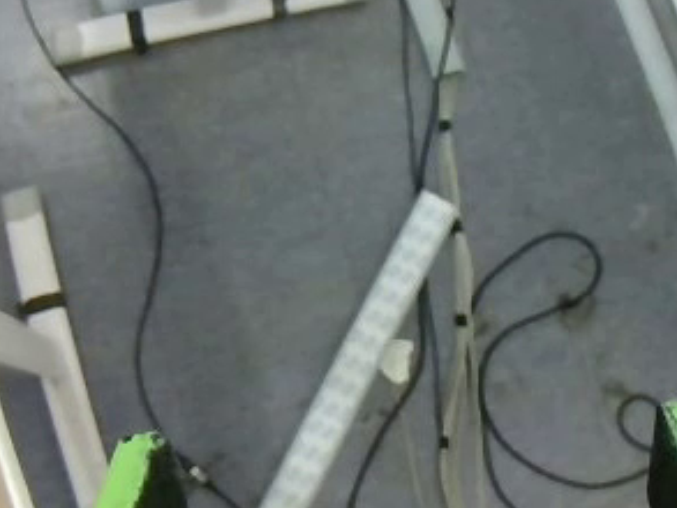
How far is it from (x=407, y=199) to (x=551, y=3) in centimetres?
44.0

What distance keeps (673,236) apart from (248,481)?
77.2 centimetres

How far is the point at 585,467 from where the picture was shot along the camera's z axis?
3.961 ft

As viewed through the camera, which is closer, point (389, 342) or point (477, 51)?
point (389, 342)

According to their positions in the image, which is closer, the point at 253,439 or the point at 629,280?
the point at 253,439

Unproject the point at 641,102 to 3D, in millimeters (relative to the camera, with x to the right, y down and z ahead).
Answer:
(507, -256, 1341)

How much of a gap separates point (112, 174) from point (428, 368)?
0.549 meters

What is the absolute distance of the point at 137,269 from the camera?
1.208 m

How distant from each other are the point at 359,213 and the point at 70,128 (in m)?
0.462

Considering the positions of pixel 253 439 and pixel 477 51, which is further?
pixel 477 51

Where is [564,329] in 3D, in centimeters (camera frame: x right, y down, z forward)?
(34.3, 11.6, 124.9)

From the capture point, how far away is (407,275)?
1.220 m

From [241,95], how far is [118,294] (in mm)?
351

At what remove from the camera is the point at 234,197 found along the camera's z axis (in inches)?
48.90

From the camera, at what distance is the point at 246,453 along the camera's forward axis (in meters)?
1.170

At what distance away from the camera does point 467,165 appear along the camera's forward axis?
1286 mm

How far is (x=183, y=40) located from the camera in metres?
1.284

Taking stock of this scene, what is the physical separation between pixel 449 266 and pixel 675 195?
1.355 ft

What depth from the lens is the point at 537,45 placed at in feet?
4.400

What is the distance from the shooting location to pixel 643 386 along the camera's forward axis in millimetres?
1242

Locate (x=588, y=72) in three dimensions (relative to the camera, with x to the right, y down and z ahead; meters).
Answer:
(0.413, -0.304, 1.343)
